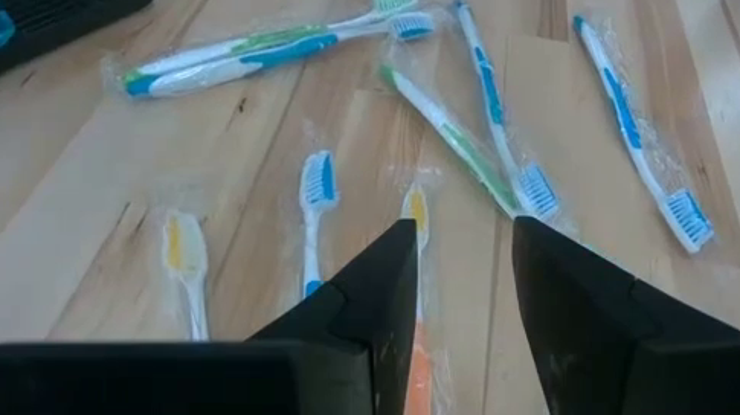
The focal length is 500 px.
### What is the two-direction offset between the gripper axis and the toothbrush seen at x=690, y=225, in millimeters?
right by 122 millimeters, then down by 66 millimeters

